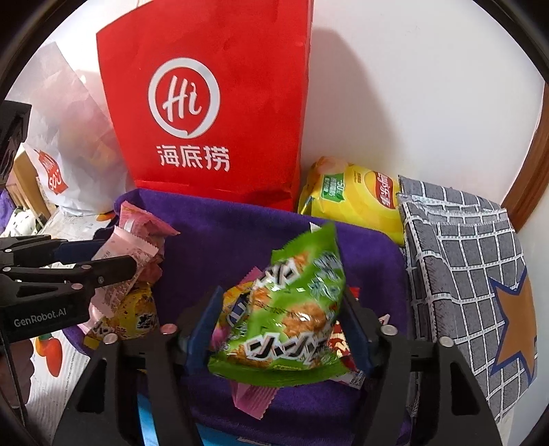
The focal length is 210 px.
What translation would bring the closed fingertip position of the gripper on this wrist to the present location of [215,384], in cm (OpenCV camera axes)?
(-5.2, 8.7, 0.6)

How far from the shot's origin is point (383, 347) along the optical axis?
68mm

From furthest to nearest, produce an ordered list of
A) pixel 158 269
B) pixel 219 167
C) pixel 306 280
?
pixel 219 167 → pixel 158 269 → pixel 306 280

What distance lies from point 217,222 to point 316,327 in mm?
186

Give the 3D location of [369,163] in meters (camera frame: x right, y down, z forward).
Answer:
(0.137, -0.105, 0.287)

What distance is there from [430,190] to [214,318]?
0.290 metres

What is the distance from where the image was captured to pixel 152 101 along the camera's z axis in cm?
15.3

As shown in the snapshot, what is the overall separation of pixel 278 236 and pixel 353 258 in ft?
0.276

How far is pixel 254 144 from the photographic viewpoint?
17.7 cm

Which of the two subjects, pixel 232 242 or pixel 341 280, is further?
pixel 232 242

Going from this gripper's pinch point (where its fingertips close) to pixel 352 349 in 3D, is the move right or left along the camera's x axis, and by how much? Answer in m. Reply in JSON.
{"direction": "right", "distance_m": 0.032}

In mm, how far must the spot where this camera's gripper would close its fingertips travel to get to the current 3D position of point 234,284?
85

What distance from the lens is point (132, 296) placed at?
121 mm

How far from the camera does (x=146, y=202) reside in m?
0.246

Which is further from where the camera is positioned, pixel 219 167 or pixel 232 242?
pixel 232 242

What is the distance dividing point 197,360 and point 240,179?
0.572ft

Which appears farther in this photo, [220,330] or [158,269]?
[158,269]

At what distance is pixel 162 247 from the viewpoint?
20.2cm

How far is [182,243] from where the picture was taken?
0.750 feet

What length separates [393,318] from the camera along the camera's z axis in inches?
5.92

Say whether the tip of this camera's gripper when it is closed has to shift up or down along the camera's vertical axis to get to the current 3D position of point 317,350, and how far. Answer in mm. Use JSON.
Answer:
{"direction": "down", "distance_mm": 19}

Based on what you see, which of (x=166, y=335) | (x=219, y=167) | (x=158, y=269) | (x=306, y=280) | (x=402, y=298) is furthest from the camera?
(x=219, y=167)

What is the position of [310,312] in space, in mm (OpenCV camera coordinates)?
(14, 34, 87)

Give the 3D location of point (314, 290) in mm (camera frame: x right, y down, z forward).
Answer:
(16, 25, 91)

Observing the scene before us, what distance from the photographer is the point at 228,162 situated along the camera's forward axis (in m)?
0.196

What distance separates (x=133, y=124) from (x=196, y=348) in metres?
0.238

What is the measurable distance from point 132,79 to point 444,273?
36.3 cm
